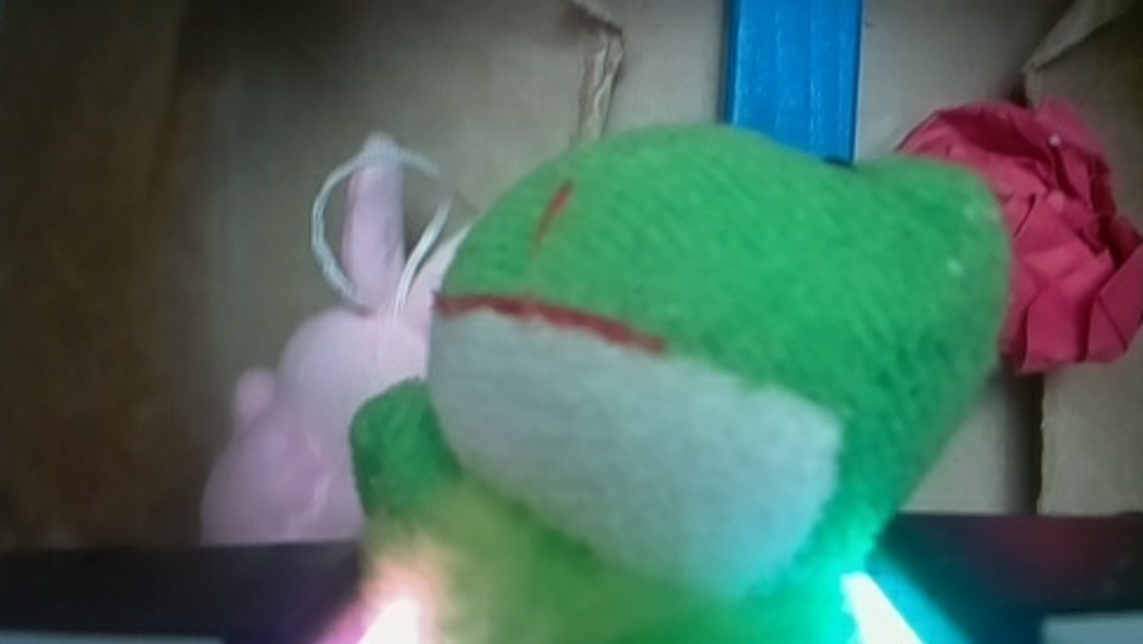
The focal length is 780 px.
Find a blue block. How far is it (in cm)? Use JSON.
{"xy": [795, 27], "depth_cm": 17.8}
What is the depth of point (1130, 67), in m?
0.181
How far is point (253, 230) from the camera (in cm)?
19.9
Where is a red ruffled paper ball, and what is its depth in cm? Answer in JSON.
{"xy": [1056, 248], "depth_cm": 14.5}
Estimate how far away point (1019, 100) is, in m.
0.192
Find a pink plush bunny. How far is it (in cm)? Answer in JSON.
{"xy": [316, 399], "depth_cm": 15.5}
